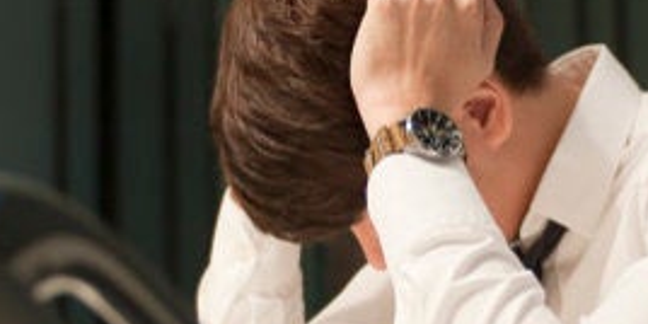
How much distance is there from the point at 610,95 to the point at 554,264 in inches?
7.3

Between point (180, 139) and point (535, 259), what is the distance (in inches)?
111

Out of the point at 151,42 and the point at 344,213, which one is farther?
the point at 151,42

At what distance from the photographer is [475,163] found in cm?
136

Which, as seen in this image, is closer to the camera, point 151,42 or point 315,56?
point 315,56

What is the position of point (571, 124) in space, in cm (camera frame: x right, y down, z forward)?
(25, -4, 136)

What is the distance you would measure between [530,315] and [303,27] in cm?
39

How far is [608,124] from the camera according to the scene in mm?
1365

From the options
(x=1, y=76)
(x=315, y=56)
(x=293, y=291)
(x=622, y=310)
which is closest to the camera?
(x=622, y=310)

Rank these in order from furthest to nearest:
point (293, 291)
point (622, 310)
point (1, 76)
point (1, 76) → point (293, 291) → point (622, 310)

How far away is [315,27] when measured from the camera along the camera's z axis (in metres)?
1.29

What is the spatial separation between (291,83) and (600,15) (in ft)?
5.97

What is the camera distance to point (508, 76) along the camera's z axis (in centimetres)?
140

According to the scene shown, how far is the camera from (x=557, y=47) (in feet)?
10.1

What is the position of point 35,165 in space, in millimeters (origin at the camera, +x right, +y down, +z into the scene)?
(-832, 11, 3980)

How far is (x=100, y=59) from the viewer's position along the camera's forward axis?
408 cm

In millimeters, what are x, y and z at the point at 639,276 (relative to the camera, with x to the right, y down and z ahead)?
(257, 93, 1097)

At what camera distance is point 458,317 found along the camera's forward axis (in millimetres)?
1057

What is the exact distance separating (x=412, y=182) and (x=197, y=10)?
3.14 metres

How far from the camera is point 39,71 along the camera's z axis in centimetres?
400

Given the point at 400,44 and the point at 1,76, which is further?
the point at 1,76

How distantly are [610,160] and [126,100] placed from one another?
9.51 ft

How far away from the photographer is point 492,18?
128 centimetres
